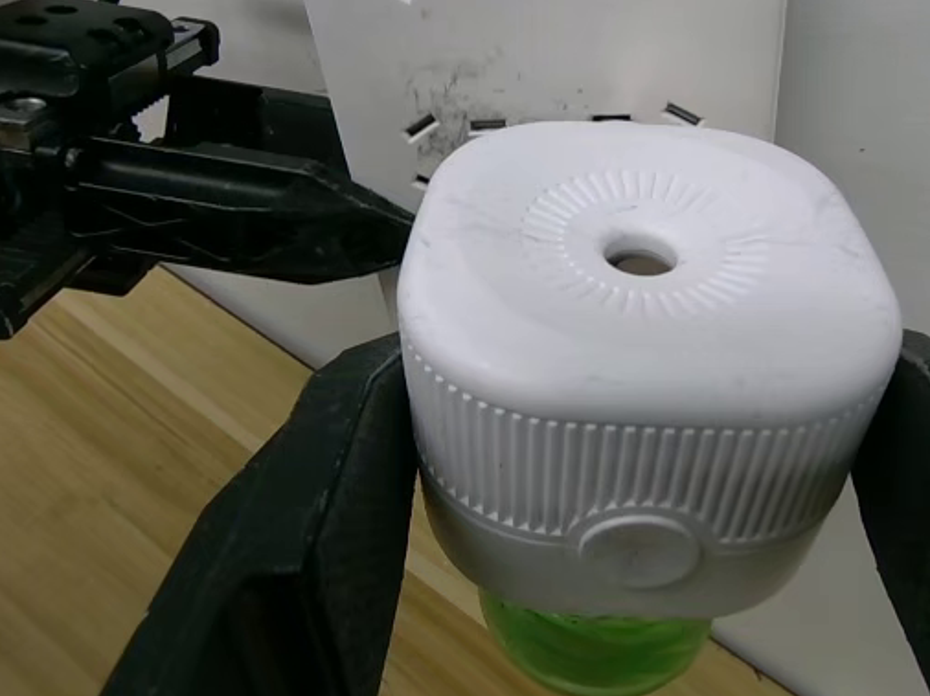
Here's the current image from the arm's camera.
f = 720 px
If you were aiming the camera, would you swing it right or left to put the white cap @ (640, 437) dead centre?
Answer: right
Suppose the image were accidentally flipped left-to-right. On which side of centre would the white cap @ (640, 437) then be, left or right?
Answer: left
